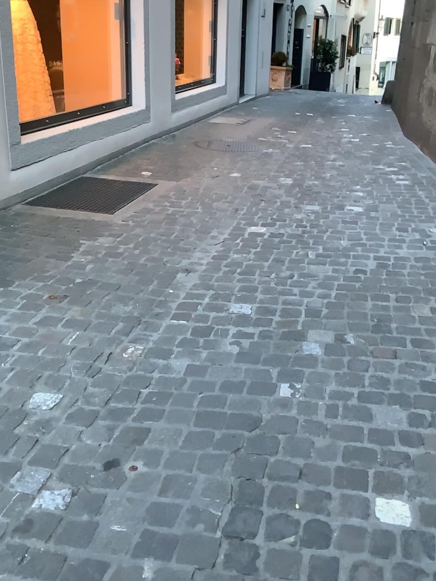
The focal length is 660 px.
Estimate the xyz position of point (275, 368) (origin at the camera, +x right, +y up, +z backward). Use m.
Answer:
(0.21, -0.29, -2.47)

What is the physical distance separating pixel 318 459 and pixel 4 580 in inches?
34.8

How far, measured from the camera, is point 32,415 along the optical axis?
86.7 inches

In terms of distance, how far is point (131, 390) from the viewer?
2364 mm

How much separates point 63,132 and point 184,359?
2928 millimetres

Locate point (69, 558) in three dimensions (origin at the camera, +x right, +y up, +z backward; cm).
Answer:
(-35, -64, -165)

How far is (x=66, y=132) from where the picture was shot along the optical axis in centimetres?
494

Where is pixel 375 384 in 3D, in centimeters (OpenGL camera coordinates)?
(55, -33, -234)

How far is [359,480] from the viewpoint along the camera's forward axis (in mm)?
1863

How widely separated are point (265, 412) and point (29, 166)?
2986 millimetres

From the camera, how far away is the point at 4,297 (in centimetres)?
303

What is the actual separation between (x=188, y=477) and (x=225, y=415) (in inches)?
13.0

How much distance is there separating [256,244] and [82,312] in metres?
1.23

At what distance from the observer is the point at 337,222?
4.15 meters

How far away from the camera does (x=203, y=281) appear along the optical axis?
3.27 metres

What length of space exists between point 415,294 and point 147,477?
1.68 meters

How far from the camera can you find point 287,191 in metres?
4.89

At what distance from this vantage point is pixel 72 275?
10.9ft
